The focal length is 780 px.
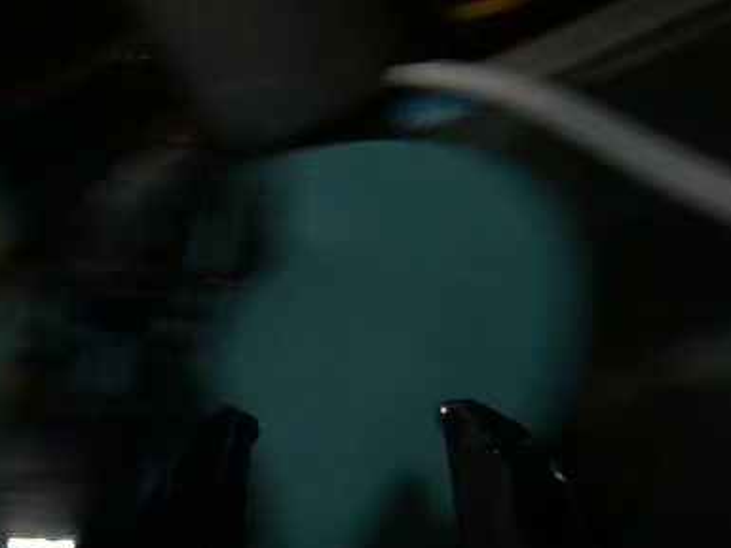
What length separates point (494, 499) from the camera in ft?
0.28

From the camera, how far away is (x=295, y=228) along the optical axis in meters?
0.25

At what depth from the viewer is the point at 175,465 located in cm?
9.3

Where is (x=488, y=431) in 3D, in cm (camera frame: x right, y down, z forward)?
(1.5, 1.9, 9.5)

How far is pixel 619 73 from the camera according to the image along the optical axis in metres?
0.38

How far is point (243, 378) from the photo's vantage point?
0.21 metres

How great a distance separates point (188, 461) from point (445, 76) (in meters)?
0.31

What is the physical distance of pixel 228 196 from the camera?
27.5 cm

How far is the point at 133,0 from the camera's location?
0.34 m

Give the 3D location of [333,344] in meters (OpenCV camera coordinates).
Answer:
(-0.009, 0.018, 0.201)

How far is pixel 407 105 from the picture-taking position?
0.38 meters

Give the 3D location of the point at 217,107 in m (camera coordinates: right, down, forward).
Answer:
(-0.070, -0.077, 0.357)

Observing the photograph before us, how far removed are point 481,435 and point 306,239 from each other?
15.9cm

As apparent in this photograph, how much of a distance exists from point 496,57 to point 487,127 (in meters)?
0.05

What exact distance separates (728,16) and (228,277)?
0.865 ft

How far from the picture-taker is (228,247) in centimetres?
25.9
